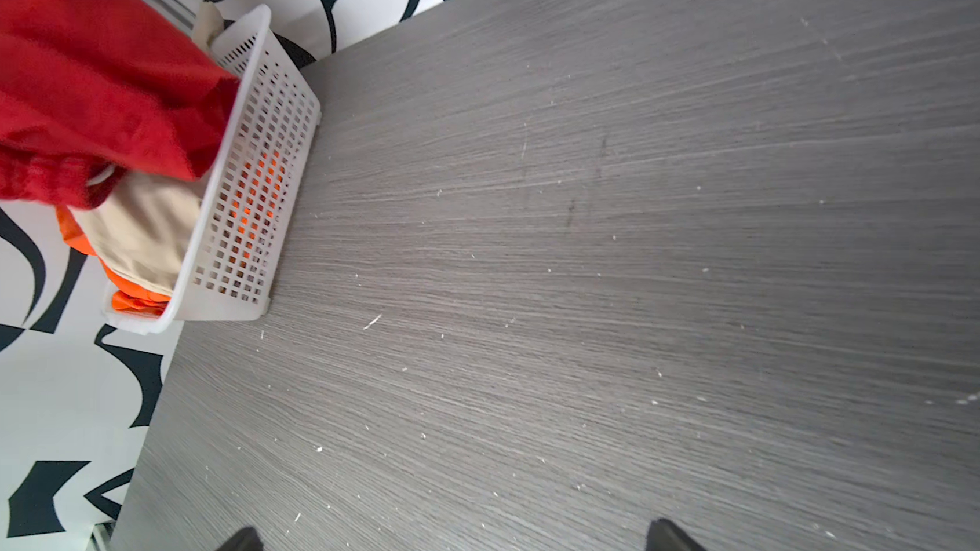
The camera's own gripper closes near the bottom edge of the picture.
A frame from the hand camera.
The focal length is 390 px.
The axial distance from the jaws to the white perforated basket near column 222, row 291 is 12.6 inches.
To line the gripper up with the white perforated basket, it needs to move 9.6 inches left.
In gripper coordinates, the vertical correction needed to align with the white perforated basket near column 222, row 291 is 3.0 inches down.
